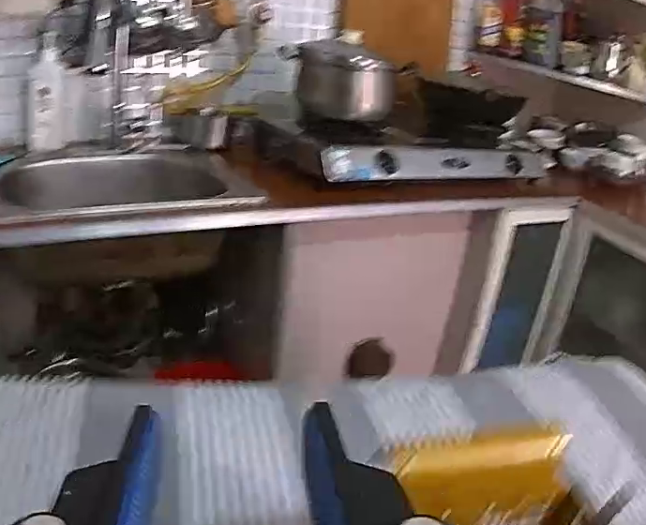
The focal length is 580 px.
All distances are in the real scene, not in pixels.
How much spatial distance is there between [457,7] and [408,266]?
988mm

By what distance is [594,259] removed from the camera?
151.3cm

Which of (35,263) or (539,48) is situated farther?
(539,48)

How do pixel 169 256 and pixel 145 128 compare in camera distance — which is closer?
pixel 169 256

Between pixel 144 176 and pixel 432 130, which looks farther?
pixel 432 130

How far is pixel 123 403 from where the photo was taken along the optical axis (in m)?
0.480

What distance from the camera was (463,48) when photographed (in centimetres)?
184.8

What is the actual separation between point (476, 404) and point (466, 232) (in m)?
0.907

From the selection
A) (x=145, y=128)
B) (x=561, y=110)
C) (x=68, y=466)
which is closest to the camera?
(x=68, y=466)

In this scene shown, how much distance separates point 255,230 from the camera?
1183 mm

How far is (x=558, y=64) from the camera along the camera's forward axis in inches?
70.02

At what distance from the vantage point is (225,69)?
145.5cm

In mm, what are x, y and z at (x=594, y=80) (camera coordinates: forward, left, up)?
(1685, -907, 590)

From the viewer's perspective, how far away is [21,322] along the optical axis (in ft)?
4.715

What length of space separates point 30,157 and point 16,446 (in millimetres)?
960

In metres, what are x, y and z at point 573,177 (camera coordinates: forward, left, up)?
(1.745, -0.820, 0.274)

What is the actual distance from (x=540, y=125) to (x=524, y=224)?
0.850m

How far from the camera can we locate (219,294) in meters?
1.383

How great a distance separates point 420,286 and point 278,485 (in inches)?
40.34

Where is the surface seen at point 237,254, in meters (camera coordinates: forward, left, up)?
(1.269, 0.188, 0.018)

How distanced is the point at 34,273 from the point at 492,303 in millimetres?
1121

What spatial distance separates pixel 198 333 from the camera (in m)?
1.448

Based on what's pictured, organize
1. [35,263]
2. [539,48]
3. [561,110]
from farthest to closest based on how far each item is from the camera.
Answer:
[561,110], [539,48], [35,263]
